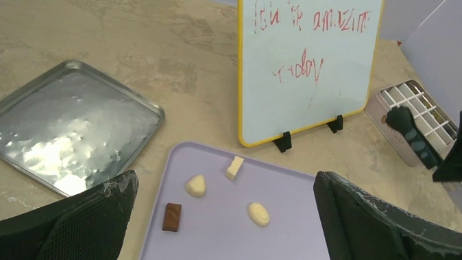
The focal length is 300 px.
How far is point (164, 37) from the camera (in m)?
0.590
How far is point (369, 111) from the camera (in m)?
0.693
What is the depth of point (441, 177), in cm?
44.8
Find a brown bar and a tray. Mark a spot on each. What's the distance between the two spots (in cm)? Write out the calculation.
Brown bar: pixel (171, 219), depth ≈ 38.6 cm
Tray: pixel (70, 128), depth ≈ 41.9 cm
Offset in the image plane ≈ 19.4 cm
Depth offset = 41.9 − 38.6 = 3.3 cm
Total distance = √(offset in the image plane² + depth offset²) = √(19.4² + 3.3²) = 19.7 cm
